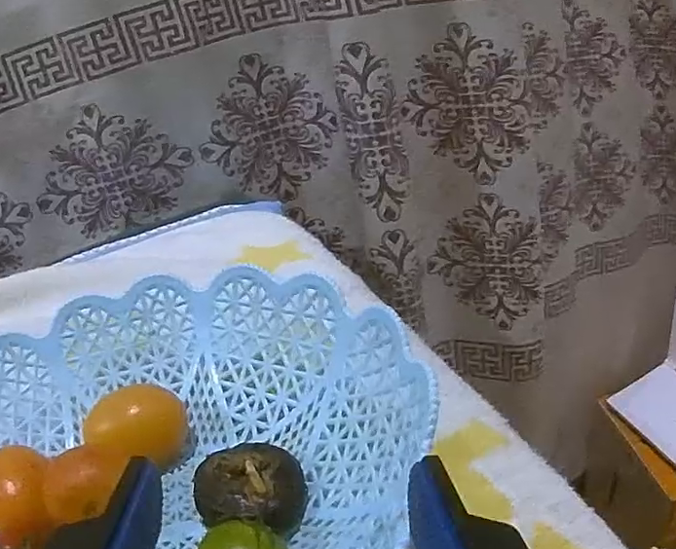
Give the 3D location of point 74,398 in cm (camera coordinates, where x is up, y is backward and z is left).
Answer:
(-5.6, -25.1, 12.0)

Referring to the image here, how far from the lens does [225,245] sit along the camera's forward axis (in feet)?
1.33

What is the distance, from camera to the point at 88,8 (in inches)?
17.31

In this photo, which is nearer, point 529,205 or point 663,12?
point 529,205

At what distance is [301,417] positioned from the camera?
0.23 m

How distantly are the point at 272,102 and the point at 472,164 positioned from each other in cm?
19.5

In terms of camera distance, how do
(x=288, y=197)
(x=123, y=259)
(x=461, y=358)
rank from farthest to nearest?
(x=461, y=358), (x=288, y=197), (x=123, y=259)

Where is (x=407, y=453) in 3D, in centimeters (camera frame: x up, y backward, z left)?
(-5.1, -16.5, -2.0)

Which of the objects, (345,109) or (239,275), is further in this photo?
(345,109)

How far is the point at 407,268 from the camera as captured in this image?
0.53 meters

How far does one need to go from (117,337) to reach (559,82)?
22.08 inches

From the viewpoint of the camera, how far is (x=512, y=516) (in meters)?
0.18

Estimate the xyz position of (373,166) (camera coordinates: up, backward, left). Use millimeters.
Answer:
(88, -484, -30)

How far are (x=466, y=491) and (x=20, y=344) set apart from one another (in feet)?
0.67

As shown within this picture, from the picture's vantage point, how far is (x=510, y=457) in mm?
205

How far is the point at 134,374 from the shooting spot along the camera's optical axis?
0.854ft

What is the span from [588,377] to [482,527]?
0.83m

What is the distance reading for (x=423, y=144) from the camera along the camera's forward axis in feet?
1.75

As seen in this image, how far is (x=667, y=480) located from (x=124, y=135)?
79.3 cm

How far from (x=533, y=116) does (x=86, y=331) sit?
1.417ft

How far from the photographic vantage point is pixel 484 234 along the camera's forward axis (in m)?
0.57

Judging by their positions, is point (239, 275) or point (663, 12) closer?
point (239, 275)

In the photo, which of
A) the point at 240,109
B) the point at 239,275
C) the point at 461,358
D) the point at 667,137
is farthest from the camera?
the point at 667,137
